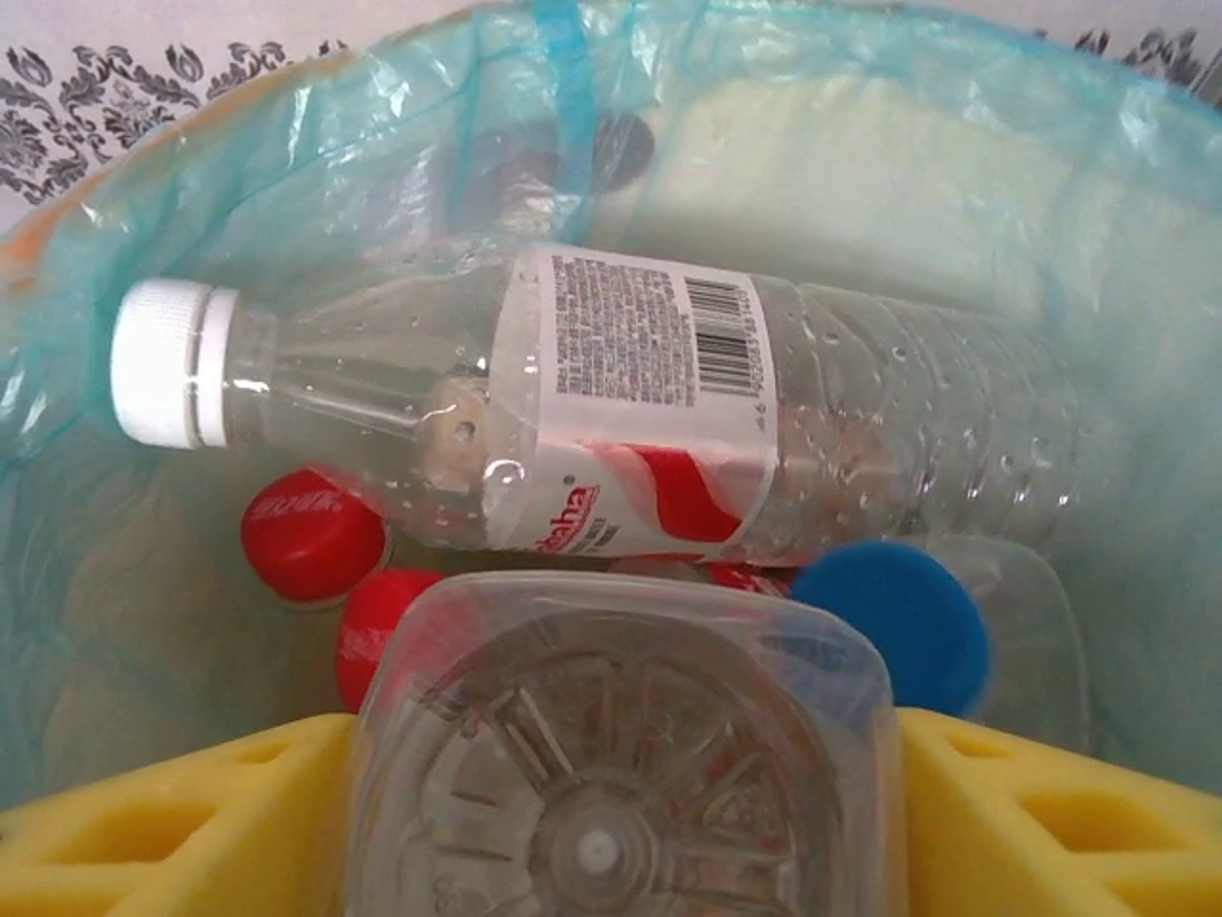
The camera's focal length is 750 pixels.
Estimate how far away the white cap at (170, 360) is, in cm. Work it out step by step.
Physical size ≈ 3.1 cm
Opposite edges: (165, 445), (176, 281)
Size in the image = √((176 - 165)² + (445 - 281)²) = 164 px
Distance from the camera = focal length · physical size / size in the image = 750 · 3.1 / 164 = 14.2 cm
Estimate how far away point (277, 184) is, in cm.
16.0
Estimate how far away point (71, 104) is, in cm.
30.1
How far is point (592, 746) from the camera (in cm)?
7.6
